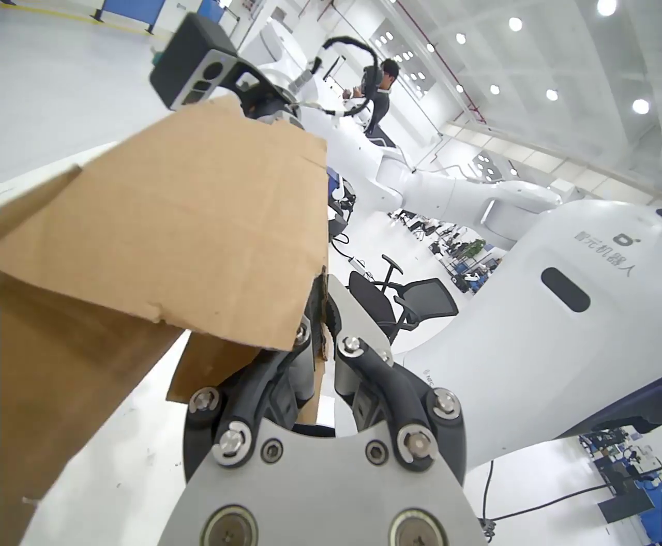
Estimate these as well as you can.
Check: the point at column 522, row 392 nearer than 10cm to camera? Write 1 for yes and 0 for no. Answer: 0
Check: the point at column 516, row 440 nearer than 10cm to camera? Write 1 for yes and 0 for no. Answer: 0
Check: the point at column 144, row 86 nearer than 600cm to camera? Write 1 for yes and 0 for no. Answer: 1
